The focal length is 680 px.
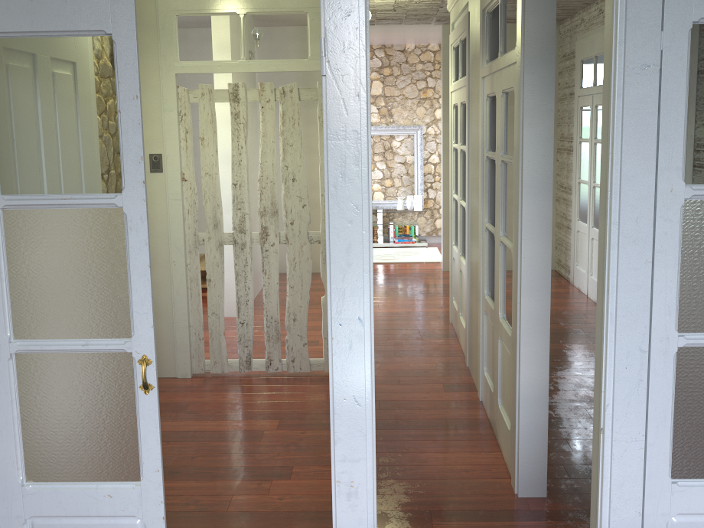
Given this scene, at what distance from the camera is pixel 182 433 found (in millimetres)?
4140

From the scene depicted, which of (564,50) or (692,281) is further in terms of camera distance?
(564,50)

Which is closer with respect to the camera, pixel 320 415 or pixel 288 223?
pixel 320 415

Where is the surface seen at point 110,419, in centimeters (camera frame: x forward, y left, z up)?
(209, 73, -47)

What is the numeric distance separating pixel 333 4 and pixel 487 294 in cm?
276

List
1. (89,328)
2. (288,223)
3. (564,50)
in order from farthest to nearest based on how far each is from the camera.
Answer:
(564,50) > (288,223) > (89,328)

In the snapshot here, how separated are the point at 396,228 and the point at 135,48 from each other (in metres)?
8.44

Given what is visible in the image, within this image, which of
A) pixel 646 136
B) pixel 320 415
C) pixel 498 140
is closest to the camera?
pixel 646 136

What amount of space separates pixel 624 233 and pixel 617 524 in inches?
34.5

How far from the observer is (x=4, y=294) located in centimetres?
201

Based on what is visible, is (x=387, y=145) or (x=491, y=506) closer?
(x=491, y=506)

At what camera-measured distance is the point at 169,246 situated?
15.9 ft

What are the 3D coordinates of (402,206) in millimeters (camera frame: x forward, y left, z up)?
(10061, -748, 851)

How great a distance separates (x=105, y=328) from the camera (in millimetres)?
2030

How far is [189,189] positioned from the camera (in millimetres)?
4800

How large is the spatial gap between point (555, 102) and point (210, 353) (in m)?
5.24

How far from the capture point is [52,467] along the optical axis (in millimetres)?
2125

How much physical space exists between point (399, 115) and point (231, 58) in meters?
4.35

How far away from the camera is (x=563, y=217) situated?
311 inches

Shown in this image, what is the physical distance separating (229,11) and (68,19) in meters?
2.86

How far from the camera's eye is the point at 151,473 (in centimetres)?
210

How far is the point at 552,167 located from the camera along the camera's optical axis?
120 inches

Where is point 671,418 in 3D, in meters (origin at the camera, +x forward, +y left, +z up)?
(2.02, -0.94, -0.45)
